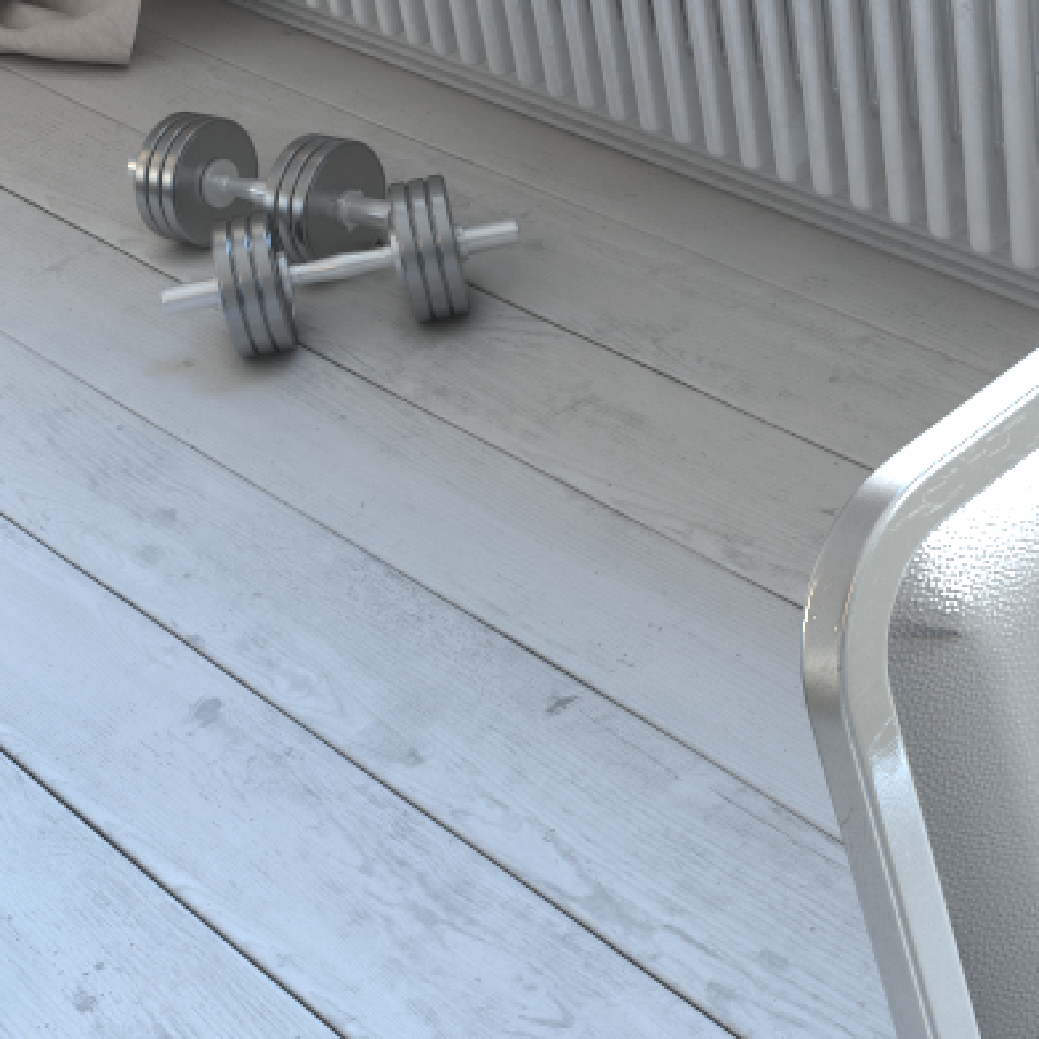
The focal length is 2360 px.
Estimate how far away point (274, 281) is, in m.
2.076
